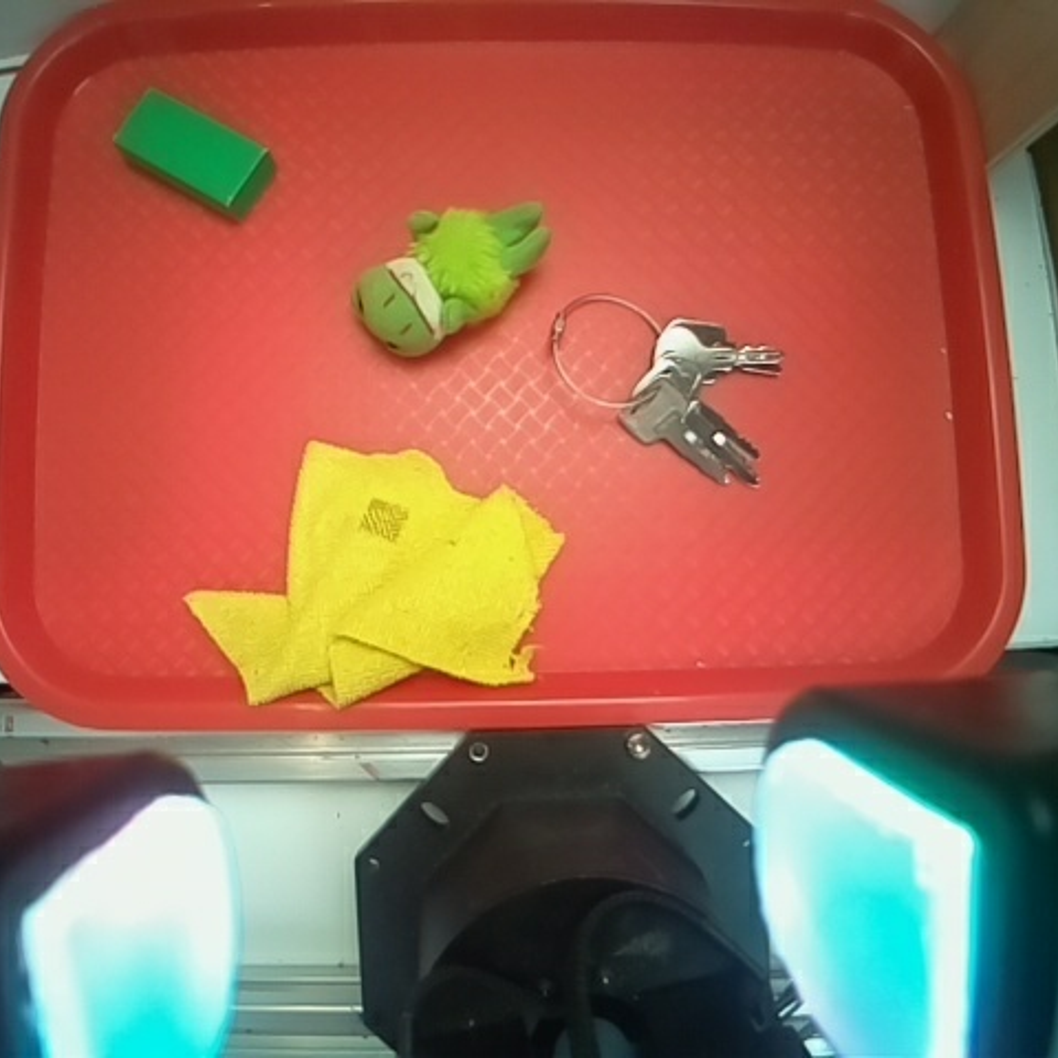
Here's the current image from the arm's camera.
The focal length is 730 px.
Looking at the green block seen at (190,153), how wide is it? (Unit: centimeters)
Answer: About 3.2 centimeters.
Estimate the real-world distance between the red tray seen at (497,695) and the green block seen at (190,153). (Unit: centimeters)
Answer: About 24.2 centimeters.
How far away does the green block seen at (190,153) sit from the point where this was shot? (Unit: centimeters)
Answer: About 27.8 centimeters.
